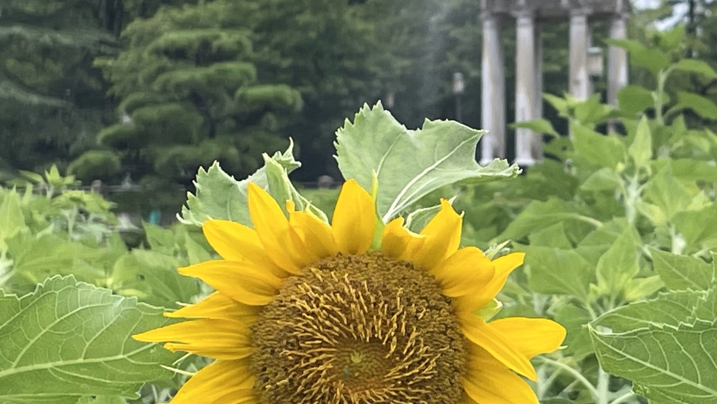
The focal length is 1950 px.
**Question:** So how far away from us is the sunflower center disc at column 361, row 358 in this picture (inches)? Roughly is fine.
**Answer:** Somewhere near 36 in.

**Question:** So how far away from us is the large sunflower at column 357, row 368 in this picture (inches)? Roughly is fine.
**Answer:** Somewhere near 36 in.

